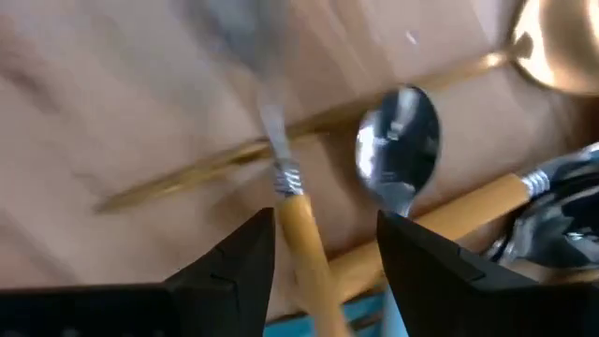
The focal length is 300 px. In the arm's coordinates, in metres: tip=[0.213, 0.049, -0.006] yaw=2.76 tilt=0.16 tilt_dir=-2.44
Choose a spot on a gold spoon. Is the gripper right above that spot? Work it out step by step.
Gold spoon: at (552, 48)
Where the gripper would land: (331, 212)
Error right in the image ≈ 0.081 m
Error up in the image ≈ 0.061 m
Image right, in the arm's axes = (cos(yaw), sin(yaw)) = (cos(2.76), sin(2.76)) = (-0.928, 0.372)
Image up, in the arm's axes = (-sin(yaw), cos(yaw)) = (-0.372, -0.928)
Move = error right × image right + error up × image up = 0.081 × (-0.928, 0.372) + 0.061 × (-0.372, -0.928) = (-0.098, -0.026) m
Goal = tip + move = (0.213, 0.049) + (-0.098, -0.026) = (0.115, 0.023) m
Length of the move = √((-0.098)² + (-0.026)²) = 0.101 m
Lined up (within 0.02 m)? 0.101 ≥ 0.02, so no
